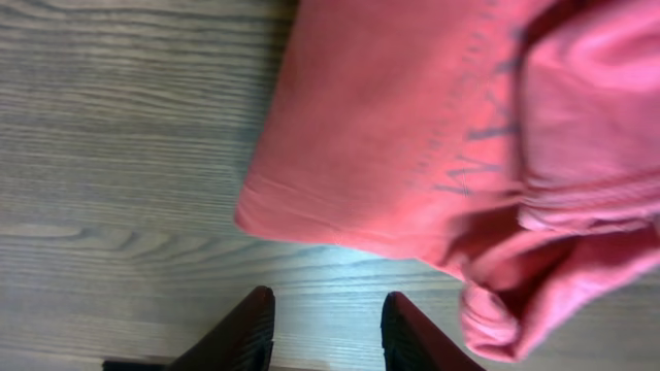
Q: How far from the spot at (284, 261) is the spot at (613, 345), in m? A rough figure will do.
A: 0.29
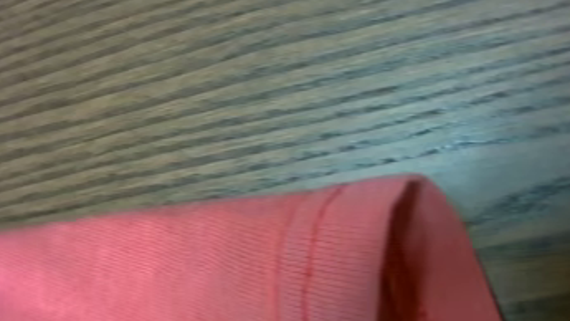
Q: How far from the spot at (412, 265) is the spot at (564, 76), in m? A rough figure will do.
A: 0.04
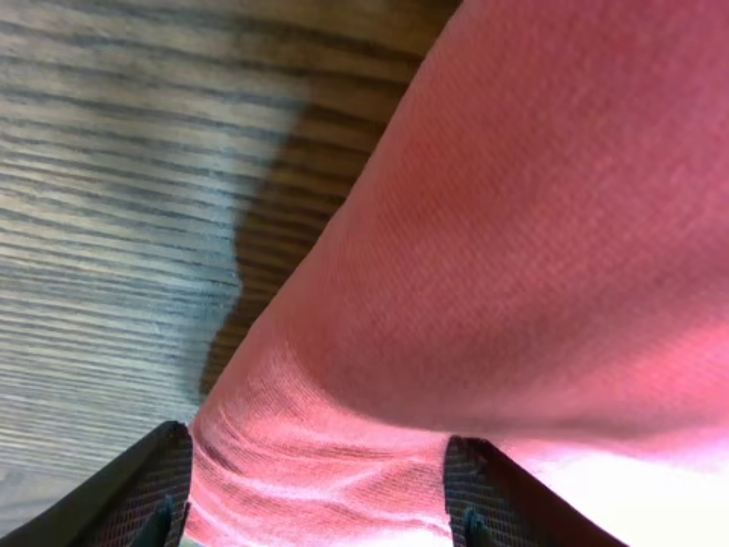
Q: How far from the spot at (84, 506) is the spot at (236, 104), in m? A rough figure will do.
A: 0.07
